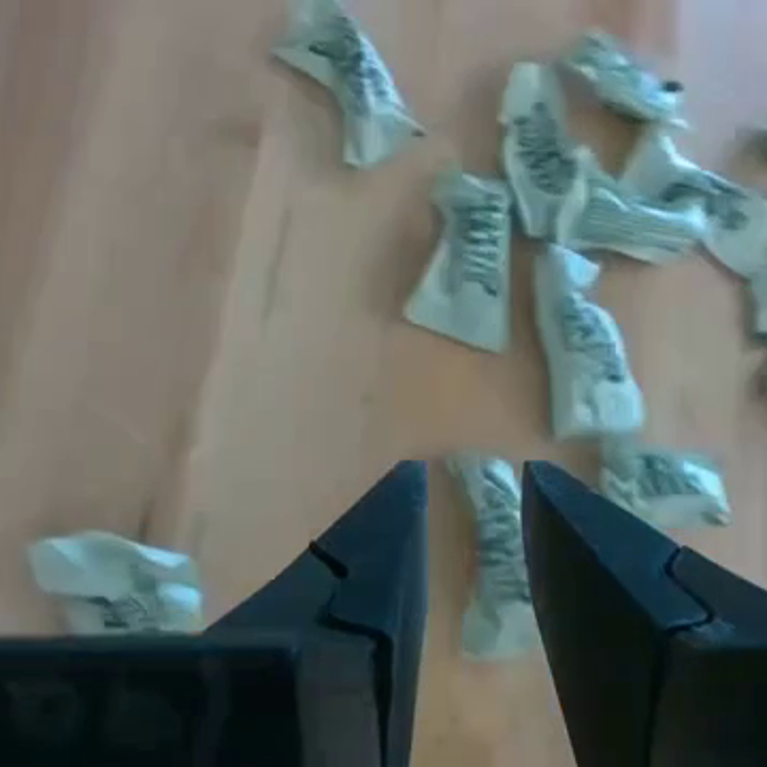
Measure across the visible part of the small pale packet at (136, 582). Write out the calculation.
Real size: about 3.6 cm
Opposite edges: (37, 582), (199, 582)
Size in the image = 199 - 37 = 162 px
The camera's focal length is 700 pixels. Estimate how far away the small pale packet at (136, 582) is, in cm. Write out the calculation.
Distance from the camera = focal length * real size / size in the image = 700 * 3.6 / 162 = 15.6 cm
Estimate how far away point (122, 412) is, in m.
0.17
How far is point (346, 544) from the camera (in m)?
0.08
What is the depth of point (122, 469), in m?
0.17
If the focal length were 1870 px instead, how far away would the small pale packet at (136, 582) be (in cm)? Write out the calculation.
Distance from the camera = focal length * real size / size in the image = 1870 * 3.6 / 162 = 41.6 cm
